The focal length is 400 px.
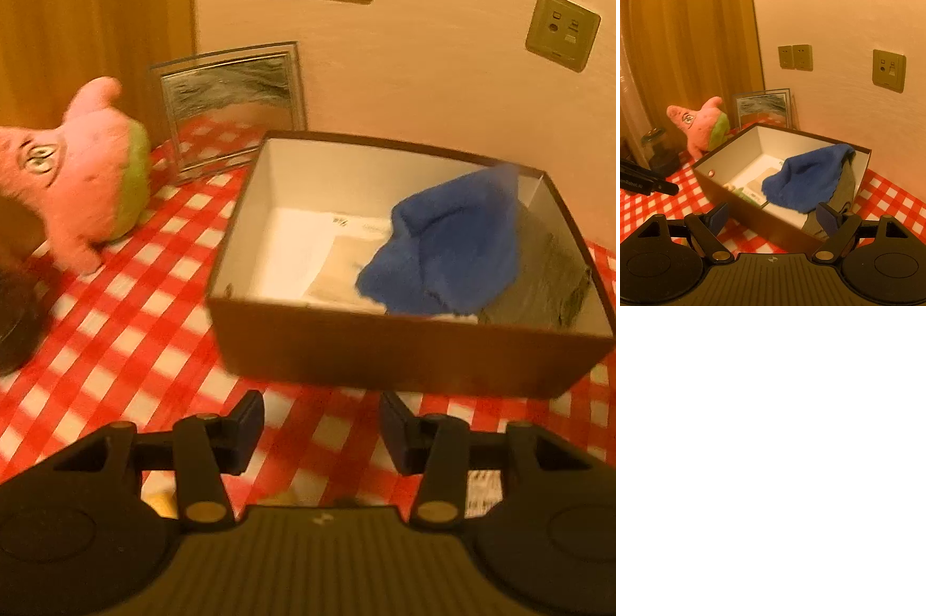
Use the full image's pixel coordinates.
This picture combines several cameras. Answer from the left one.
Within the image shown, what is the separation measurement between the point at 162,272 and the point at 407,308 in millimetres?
269

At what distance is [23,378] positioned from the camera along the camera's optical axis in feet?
1.09

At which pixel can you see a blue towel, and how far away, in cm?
[450, 249], 39.4 cm

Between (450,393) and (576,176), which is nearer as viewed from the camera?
(450,393)

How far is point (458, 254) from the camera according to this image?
38.5 centimetres

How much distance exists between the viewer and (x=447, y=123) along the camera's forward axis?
497mm

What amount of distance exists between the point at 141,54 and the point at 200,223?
0.969 ft

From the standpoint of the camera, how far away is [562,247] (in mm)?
335

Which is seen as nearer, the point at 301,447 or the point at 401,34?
the point at 301,447

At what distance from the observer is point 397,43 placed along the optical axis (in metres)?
0.44

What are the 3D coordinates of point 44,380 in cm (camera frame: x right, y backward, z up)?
(-27.2, -33.5, -7.5)

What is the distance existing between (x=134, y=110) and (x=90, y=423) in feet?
1.49

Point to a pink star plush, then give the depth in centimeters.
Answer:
(85, 169), 35.0 centimeters

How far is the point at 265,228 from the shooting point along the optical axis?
1.532 feet

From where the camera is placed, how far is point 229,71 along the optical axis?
461 millimetres

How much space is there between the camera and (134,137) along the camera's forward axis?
40.1 centimetres

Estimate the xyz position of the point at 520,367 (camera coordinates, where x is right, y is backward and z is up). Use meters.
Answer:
(0.176, -0.292, -0.050)

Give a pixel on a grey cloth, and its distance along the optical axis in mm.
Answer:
[551, 270], 341 mm

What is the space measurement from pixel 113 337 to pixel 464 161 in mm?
426

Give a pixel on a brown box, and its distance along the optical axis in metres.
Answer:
(408, 350), 0.283 metres
